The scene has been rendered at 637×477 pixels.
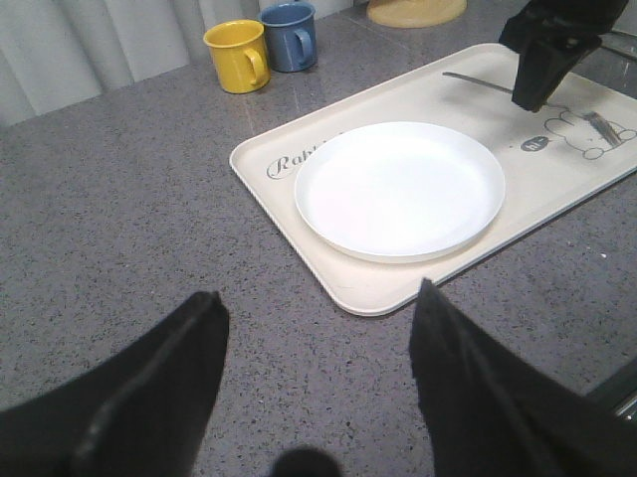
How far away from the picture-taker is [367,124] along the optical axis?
0.536 meters

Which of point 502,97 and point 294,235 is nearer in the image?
point 294,235

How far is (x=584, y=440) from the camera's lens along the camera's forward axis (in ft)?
0.212

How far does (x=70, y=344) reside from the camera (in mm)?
372

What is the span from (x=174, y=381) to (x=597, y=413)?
0.068 m

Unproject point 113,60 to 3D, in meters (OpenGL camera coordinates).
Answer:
(-0.276, 0.210, -0.660)

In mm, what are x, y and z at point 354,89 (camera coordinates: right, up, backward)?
(43, 155, -597)

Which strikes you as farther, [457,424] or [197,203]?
[197,203]

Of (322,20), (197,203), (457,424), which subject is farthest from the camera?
(322,20)

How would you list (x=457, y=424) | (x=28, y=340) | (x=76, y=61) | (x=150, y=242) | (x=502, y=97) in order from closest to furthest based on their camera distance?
(x=457, y=424) → (x=28, y=340) → (x=150, y=242) → (x=502, y=97) → (x=76, y=61)

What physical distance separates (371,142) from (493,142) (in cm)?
11.9

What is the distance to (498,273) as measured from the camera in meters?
0.367

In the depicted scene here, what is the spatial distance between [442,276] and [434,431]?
272 mm

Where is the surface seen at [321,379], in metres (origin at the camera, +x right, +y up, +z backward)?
(0.002, -0.108, -0.324)

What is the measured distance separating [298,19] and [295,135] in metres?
0.200

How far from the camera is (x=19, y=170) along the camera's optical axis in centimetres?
56.0

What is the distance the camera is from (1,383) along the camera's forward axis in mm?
355

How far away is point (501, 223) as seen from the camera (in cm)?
40.5

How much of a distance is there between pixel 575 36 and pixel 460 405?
1.267ft

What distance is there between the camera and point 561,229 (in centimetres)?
39.0

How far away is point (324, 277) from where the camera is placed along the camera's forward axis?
38.3 cm

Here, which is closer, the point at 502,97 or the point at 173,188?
the point at 173,188

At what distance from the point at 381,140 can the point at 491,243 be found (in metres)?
0.165
